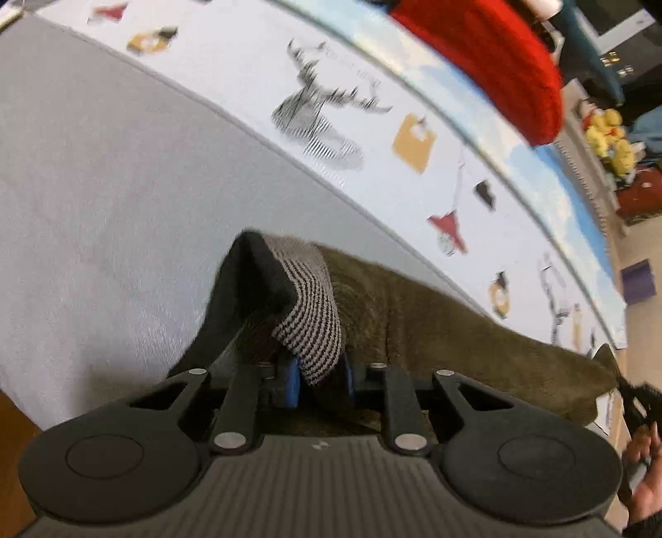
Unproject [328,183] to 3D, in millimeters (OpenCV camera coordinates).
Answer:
(6, -101, 324)

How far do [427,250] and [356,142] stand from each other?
16.3 centimetres

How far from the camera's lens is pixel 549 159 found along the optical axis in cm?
75.7

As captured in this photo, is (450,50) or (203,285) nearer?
(203,285)

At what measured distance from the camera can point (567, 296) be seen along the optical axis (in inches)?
22.97

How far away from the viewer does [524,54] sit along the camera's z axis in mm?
464

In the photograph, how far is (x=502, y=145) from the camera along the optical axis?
585mm

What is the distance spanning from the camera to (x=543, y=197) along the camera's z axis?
0.626 m

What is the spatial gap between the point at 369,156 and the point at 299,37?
25.2 centimetres

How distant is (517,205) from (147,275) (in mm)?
659

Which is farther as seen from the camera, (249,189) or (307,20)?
(307,20)

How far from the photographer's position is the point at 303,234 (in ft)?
0.963

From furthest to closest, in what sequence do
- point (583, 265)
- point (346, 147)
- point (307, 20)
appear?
point (583, 265) → point (307, 20) → point (346, 147)

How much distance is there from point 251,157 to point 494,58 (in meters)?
0.691

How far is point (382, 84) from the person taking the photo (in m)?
0.438

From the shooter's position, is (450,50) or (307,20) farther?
(450,50)

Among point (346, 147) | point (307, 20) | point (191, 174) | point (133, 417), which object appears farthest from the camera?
point (307, 20)

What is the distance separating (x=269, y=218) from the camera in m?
0.281

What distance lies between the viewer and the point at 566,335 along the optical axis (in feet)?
1.743

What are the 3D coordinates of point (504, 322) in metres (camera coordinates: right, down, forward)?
(0.280, 0.070, 0.412)

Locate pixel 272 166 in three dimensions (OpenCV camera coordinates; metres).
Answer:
(-0.052, -0.113, 0.298)

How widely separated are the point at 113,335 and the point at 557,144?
4.914 ft

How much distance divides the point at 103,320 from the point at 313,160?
26.2 centimetres
